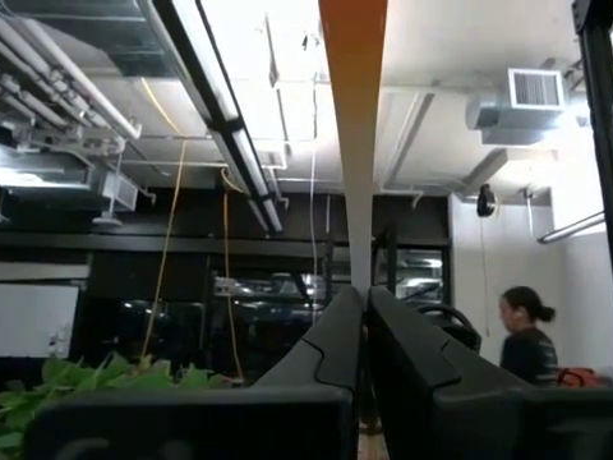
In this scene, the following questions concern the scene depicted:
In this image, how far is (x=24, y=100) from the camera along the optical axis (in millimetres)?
3208

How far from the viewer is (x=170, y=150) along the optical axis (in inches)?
162.91

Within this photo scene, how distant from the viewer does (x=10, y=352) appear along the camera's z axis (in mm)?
4326

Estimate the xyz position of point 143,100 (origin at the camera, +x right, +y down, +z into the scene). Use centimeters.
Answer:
(-131.4, -104.8, 340.0)

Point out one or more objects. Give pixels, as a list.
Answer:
- spoon handle [353,142]

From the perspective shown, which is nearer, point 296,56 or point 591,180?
point 296,56

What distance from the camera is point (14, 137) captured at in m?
3.63

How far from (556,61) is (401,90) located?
104.3cm

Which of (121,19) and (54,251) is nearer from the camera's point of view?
(121,19)

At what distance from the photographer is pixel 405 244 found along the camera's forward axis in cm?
492.7

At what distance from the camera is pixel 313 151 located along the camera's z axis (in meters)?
3.98

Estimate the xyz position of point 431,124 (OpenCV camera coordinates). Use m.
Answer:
(1.081, -0.912, 3.542)

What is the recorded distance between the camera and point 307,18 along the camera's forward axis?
8.057 ft

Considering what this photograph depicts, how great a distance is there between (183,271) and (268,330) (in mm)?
1168

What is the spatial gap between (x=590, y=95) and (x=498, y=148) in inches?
140.71

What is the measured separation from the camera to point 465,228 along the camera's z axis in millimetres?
4831

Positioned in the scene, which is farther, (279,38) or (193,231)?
(193,231)

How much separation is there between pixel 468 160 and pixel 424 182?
609mm
